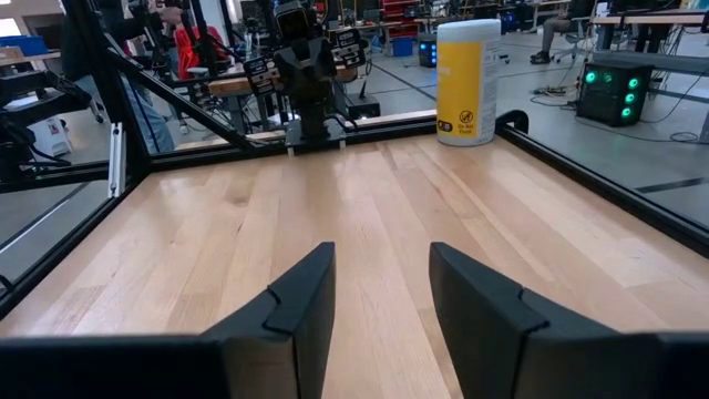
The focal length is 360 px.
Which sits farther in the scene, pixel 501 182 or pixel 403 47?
pixel 403 47

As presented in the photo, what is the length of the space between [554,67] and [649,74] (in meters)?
2.38

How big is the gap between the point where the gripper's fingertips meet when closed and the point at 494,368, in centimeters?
4.6

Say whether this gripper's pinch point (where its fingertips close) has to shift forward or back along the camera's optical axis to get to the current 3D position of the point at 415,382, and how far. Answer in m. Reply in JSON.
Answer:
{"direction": "forward", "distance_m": 0.153}

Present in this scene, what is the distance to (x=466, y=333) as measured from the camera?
0.263 ft

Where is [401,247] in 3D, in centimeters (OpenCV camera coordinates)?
(5.6, 5.9, 41.6)

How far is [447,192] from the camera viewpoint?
52.5 centimetres

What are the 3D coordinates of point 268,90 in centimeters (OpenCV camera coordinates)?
(-13.2, -16.7, 56.5)

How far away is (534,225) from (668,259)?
124 mm

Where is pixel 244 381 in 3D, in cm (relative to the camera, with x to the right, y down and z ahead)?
(-1.1, 1.9, 3.6)

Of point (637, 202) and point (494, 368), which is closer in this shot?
point (494, 368)

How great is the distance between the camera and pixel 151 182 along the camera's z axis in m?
0.69

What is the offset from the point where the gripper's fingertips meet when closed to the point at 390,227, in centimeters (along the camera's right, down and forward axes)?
(3.7, 2.1, 34.6)

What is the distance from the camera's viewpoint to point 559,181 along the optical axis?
20.28 inches

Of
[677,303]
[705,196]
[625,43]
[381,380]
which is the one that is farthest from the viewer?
[625,43]

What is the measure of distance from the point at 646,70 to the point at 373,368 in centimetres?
363.4

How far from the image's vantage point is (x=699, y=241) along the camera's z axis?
0.35 meters

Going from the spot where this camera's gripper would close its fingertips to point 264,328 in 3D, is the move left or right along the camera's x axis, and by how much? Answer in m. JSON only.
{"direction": "left", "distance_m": 0.025}

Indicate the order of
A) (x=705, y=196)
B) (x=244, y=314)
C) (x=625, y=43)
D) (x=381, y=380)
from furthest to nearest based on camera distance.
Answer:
1. (x=625, y=43)
2. (x=705, y=196)
3. (x=381, y=380)
4. (x=244, y=314)

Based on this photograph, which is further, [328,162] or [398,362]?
[328,162]

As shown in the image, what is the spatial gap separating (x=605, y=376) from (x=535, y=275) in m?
0.35

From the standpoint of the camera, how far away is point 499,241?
40.7 cm

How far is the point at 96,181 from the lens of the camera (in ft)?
2.41

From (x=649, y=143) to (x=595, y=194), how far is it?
113.20 inches

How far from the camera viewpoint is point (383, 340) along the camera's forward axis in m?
0.30

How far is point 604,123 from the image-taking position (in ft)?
10.26

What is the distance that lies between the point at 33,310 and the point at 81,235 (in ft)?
0.55
